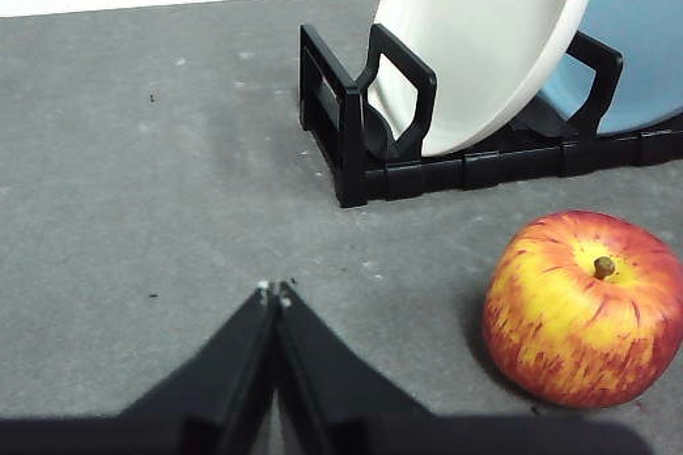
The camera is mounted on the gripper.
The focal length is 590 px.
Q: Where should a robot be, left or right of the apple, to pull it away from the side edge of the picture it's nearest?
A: Left
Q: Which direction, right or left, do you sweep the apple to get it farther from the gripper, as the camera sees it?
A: Right
